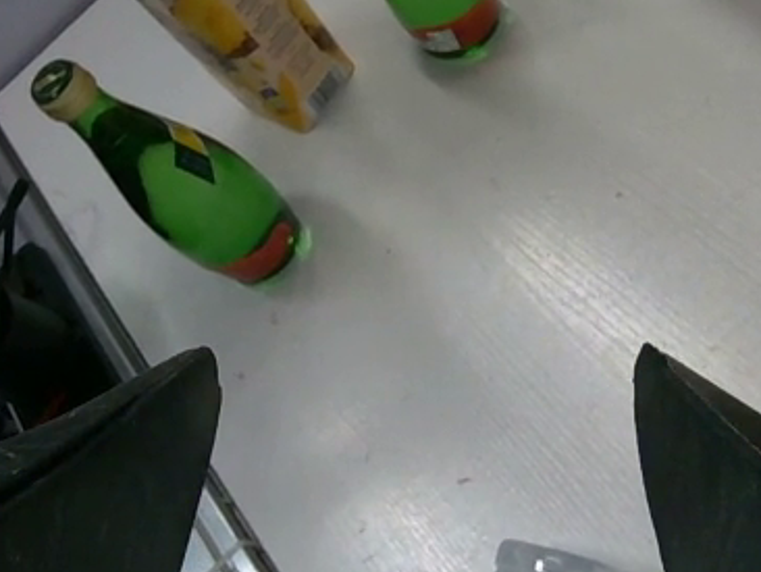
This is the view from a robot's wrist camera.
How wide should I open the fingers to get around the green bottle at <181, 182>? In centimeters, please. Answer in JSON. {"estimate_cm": 5.3}
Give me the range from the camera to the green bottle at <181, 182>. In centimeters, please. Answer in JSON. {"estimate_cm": 44.0}
